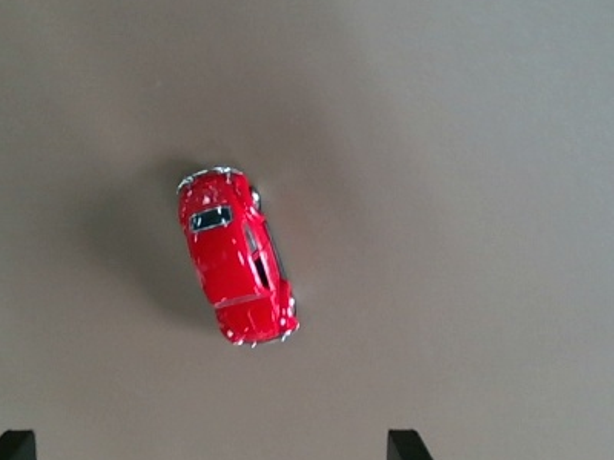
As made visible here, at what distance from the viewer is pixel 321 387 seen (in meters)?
0.393

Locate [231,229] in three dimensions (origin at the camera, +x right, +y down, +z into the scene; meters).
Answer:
(-0.040, -0.001, 0.312)

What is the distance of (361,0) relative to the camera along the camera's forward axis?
310 millimetres

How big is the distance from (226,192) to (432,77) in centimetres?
12.5

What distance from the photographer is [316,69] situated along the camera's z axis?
32.4 cm

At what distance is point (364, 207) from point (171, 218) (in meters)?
0.117

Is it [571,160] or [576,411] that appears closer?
[571,160]

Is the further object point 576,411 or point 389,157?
point 576,411

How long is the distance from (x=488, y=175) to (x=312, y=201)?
0.324 feet

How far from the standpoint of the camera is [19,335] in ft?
1.295

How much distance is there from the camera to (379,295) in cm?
36.8

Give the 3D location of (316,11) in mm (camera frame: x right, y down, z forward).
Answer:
(5, -115, 312)

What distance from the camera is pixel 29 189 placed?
35.7cm

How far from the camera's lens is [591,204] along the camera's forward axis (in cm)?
34.0

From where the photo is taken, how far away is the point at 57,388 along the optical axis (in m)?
0.408

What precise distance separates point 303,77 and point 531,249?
0.163m

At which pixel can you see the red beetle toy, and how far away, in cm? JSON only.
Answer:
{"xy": [238, 256], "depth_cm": 31.5}

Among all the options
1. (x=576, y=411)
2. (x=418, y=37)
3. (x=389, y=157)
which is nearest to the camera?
(x=418, y=37)
